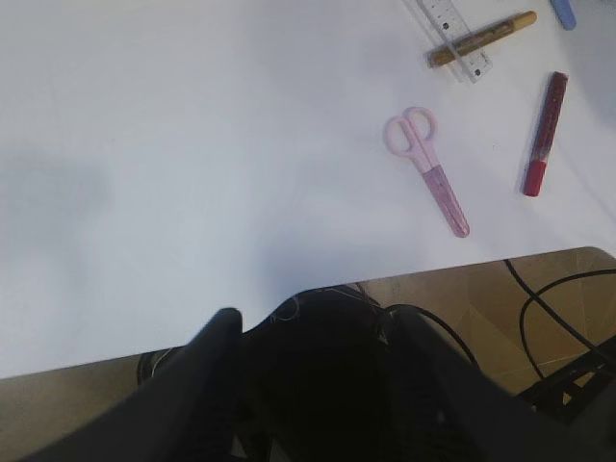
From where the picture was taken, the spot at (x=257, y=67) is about 14.6 inches away.
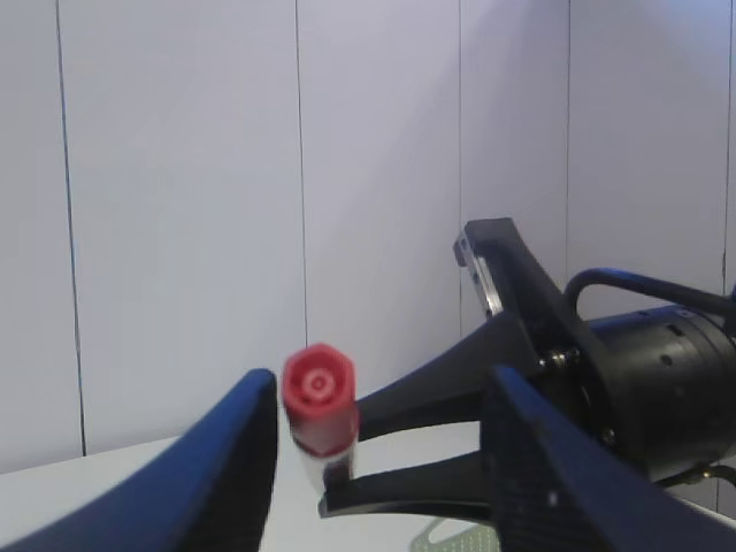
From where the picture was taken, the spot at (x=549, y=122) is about 55.3 inches away.
